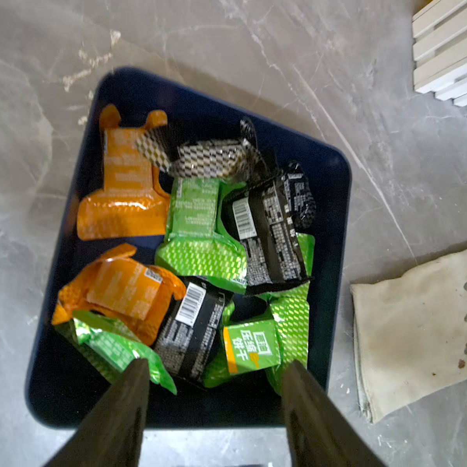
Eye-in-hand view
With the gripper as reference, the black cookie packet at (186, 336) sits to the left.
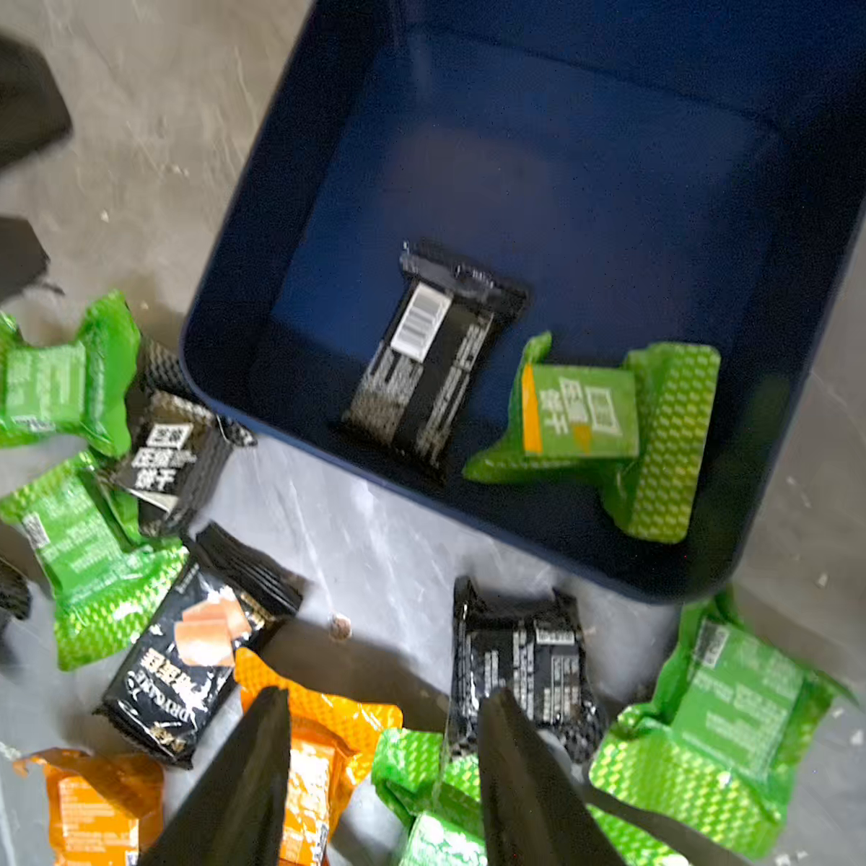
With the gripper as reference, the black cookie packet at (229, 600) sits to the left.
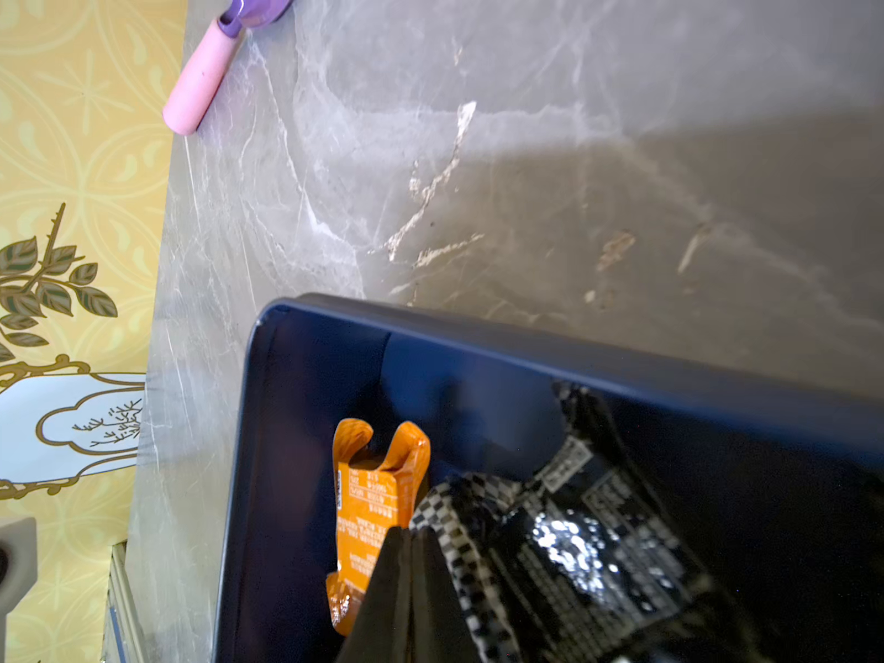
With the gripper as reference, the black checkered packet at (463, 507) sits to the right.
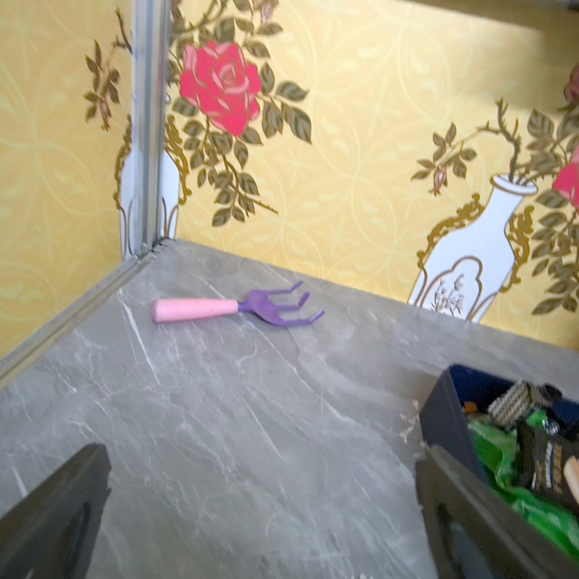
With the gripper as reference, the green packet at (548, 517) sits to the right.
